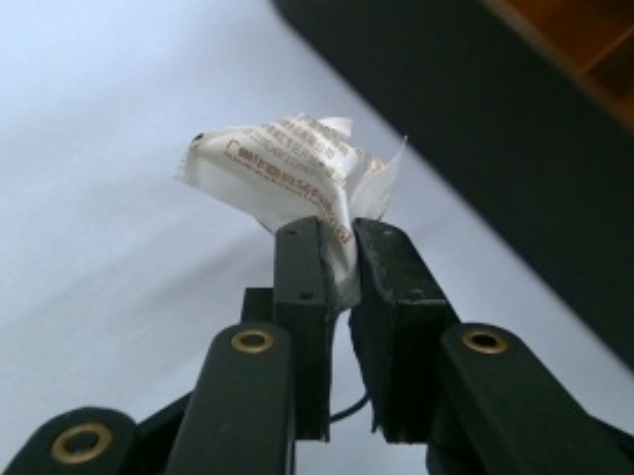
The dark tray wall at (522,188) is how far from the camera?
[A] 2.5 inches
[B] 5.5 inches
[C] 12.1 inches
B
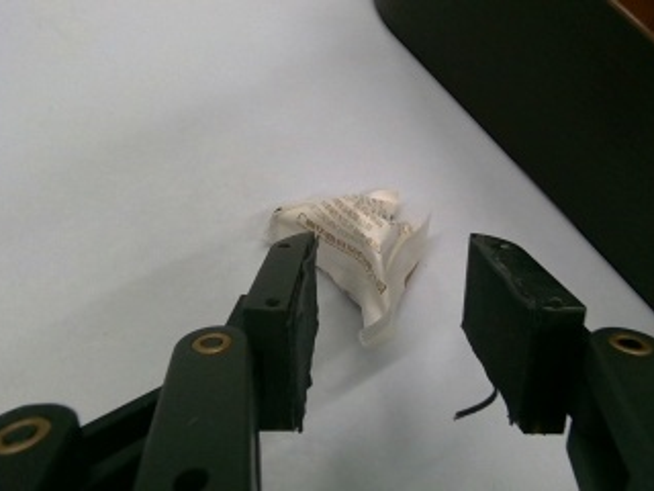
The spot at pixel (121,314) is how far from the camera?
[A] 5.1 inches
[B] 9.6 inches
A
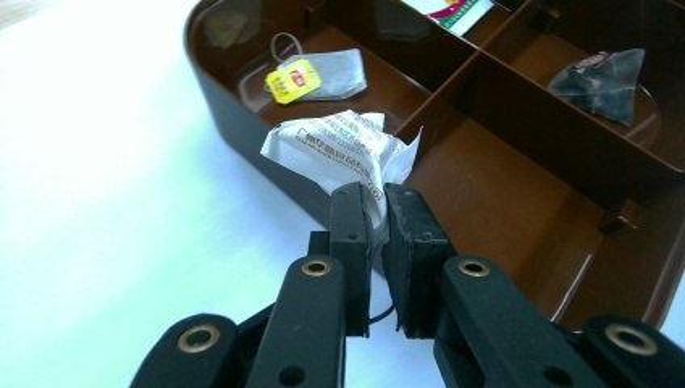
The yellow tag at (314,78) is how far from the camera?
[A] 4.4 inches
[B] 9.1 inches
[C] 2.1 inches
B
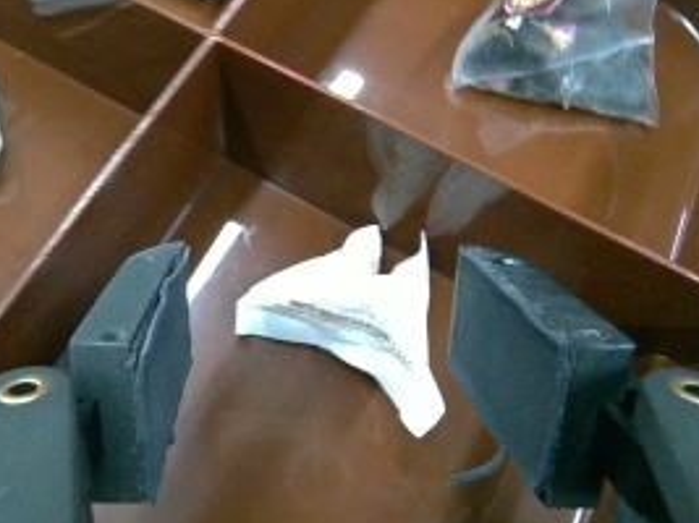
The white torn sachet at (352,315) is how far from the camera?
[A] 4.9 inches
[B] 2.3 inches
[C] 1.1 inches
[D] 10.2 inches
A
